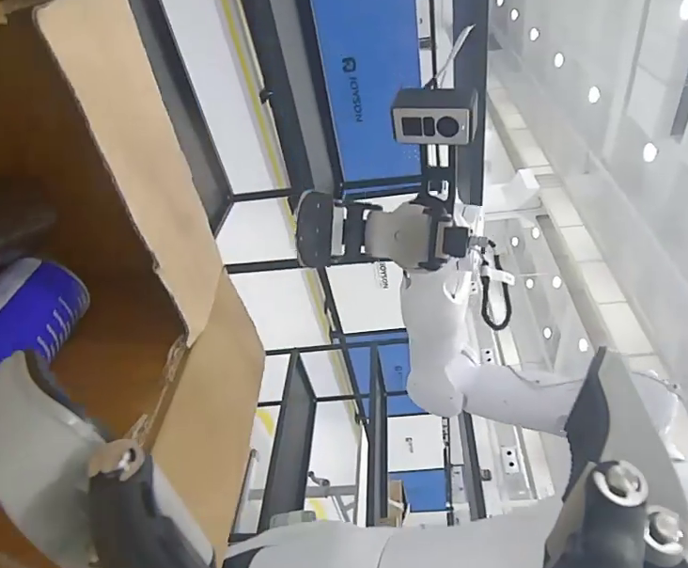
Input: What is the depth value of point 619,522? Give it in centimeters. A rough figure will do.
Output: Approx. 6 cm
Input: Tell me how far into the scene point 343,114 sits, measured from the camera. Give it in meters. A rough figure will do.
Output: Approx. 3.07 m
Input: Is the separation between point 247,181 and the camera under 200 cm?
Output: No
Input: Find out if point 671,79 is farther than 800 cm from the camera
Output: No
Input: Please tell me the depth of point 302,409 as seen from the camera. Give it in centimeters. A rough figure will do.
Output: Approx. 187 cm
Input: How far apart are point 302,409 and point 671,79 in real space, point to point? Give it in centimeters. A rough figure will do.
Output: Approx. 500 cm
